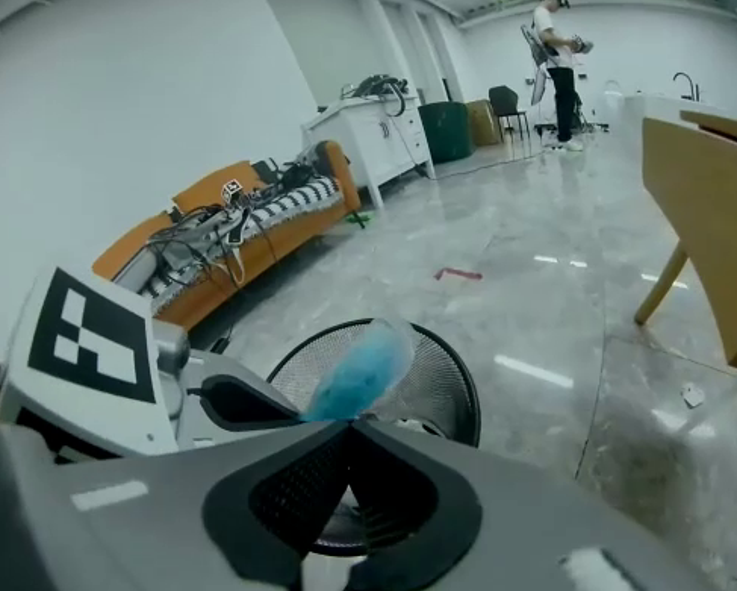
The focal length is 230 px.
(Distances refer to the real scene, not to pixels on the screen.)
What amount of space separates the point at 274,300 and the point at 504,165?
2.09m

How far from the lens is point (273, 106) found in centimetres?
137.7

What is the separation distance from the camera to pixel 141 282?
0.62 meters

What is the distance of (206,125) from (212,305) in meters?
1.24

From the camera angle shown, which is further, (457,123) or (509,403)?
(457,123)

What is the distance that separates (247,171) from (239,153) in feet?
0.96

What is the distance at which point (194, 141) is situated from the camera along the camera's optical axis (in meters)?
1.07

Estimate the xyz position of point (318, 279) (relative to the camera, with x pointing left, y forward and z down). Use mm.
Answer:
(232, 1052, -76)

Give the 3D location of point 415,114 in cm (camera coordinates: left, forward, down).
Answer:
(-44.6, 180.5, -164.7)

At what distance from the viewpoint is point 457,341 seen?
0.52 m

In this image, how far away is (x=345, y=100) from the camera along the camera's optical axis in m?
1.26

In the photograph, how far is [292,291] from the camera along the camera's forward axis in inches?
41.29

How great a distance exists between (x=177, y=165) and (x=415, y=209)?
1.51 metres

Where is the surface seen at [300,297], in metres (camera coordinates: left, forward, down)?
(0.295, 0.968, 0.008)

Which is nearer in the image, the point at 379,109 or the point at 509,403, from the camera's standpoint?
the point at 509,403

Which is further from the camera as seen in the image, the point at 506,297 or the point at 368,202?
the point at 368,202

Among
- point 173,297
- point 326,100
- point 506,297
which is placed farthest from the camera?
point 326,100

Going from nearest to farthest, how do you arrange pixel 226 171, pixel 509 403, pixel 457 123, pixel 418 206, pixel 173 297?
pixel 509 403 < pixel 173 297 < pixel 226 171 < pixel 418 206 < pixel 457 123

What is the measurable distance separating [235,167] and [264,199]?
0.40 metres

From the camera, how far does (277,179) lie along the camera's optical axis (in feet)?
4.64

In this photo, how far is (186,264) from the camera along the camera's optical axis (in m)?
0.72

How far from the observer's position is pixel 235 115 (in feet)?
3.97

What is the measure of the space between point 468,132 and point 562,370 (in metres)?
2.94
